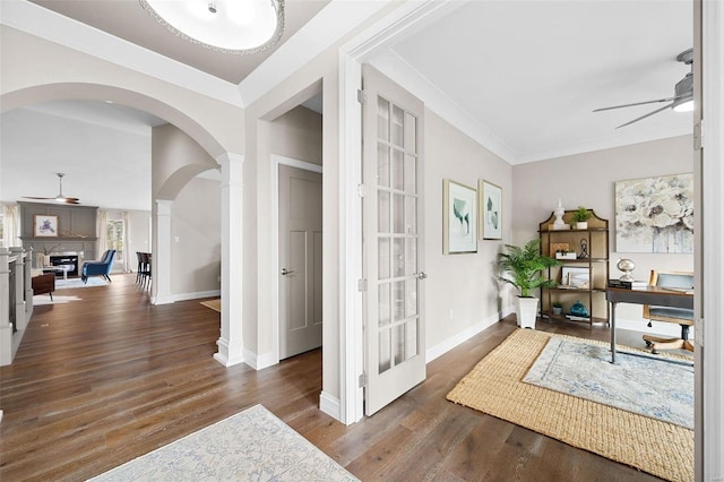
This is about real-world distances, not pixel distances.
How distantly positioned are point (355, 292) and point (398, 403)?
0.97 m

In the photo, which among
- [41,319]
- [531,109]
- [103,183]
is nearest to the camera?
[531,109]

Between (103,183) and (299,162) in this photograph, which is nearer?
(299,162)

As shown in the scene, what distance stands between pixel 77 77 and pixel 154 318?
366cm

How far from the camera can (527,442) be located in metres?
1.80

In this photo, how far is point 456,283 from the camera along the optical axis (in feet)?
11.4

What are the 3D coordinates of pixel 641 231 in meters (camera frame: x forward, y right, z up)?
(4.03, 3.82, 0.13)

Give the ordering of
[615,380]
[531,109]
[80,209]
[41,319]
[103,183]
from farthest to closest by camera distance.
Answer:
[80,209], [103,183], [41,319], [531,109], [615,380]

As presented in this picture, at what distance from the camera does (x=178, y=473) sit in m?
1.54

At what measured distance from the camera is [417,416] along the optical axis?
6.73 feet

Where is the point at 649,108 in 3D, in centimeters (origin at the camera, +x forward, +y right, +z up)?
(332, 324, 149)

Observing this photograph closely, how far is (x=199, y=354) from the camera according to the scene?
125 inches

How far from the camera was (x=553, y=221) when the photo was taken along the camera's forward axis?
4641mm

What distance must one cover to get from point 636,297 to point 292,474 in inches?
121

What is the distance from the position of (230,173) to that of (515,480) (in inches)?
124

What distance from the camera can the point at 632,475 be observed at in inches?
60.6

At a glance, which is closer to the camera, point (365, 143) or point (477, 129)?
point (365, 143)

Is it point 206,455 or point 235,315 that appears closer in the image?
point 206,455

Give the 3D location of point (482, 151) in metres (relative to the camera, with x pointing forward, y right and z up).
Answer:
(4.06, 1.65, 1.23)

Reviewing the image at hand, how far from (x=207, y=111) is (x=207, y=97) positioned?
0.41 feet

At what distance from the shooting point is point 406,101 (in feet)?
7.86

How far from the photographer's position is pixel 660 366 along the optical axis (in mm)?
2744

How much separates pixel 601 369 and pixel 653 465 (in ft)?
4.35
